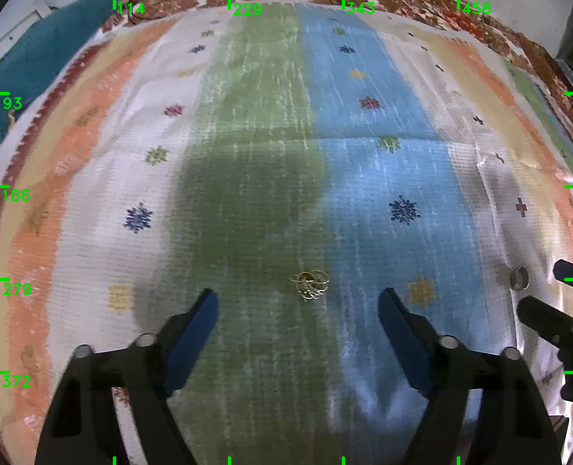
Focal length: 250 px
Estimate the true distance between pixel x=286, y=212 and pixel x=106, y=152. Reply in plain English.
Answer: Pixel x=286, y=212 and pixel x=106, y=152 sit about 17.5 centimetres from each other.
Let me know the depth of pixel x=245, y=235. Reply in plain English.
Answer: The range from the camera to pixel x=245, y=235 is 14.8 centimetres.
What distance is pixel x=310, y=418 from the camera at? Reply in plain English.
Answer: In this image, the depth of pixel x=310, y=418 is roughly 10.4 centimetres.
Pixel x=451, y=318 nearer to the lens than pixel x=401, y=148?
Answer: Yes
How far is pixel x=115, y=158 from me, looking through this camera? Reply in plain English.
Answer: Seen from the camera, pixel x=115, y=158 lies at a depth of 16.8 centimetres.
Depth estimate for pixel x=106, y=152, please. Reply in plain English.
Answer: Seen from the camera, pixel x=106, y=152 lies at a depth of 17.1 centimetres.
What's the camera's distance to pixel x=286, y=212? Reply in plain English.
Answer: The depth of pixel x=286, y=212 is 15.5 centimetres.
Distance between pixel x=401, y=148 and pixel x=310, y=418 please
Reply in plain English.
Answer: A straight line from pixel x=401, y=148 to pixel x=310, y=418 would be 19.8 centimetres long.
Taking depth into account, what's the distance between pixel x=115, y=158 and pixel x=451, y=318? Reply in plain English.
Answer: In the real scene, pixel x=115, y=158 and pixel x=451, y=318 are separated by 28.4 centimetres, point to point.
